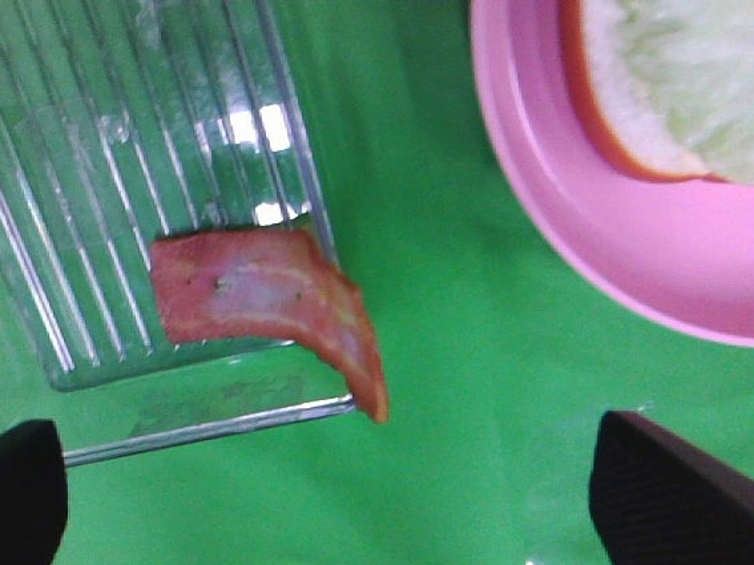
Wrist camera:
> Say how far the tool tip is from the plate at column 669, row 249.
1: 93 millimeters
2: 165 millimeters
2
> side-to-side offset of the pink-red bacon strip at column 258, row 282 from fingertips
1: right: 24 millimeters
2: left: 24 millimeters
2
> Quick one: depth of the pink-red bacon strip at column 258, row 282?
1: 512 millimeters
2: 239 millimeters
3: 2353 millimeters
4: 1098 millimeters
2
